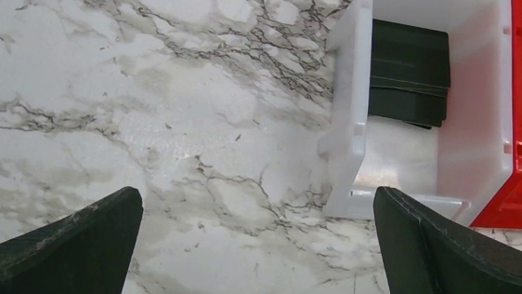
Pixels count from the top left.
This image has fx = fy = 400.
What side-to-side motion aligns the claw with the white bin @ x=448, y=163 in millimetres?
About 151 millimetres right, I think.
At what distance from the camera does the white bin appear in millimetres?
The depth is 338 millimetres.
